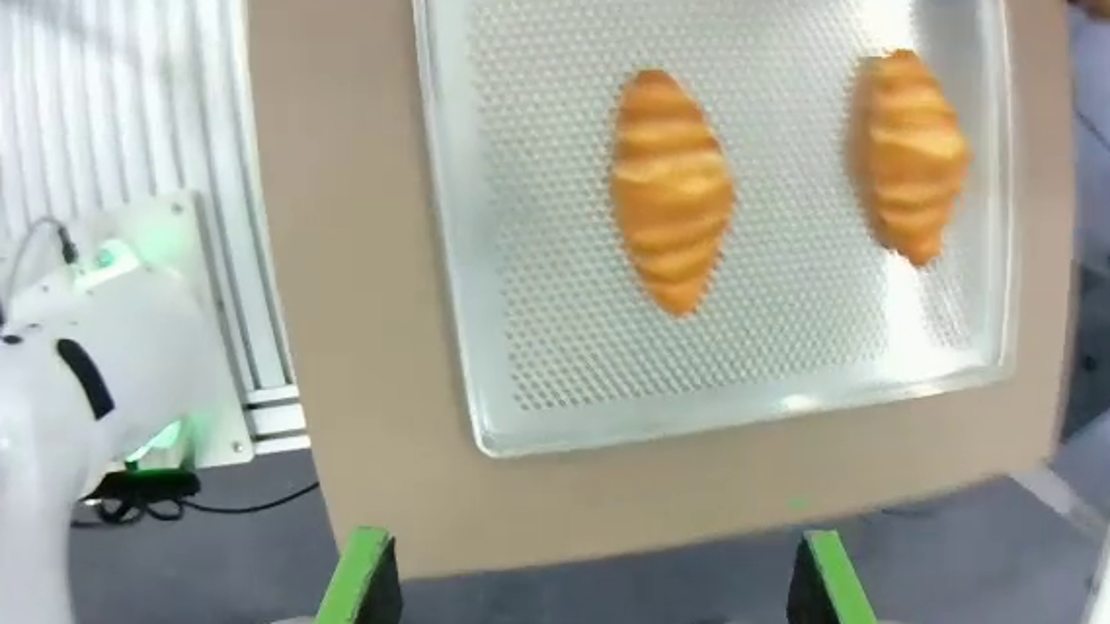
If both were moved onto an empty tray, which would take up less of its surface, the perforated silver metal baking tray at column 816, row 320 or the croissant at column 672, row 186? Answer: the croissant
Which would take more wrapping paper to cover completely, the perforated silver metal baking tray at column 816, row 320 or the croissant? Answer: the perforated silver metal baking tray
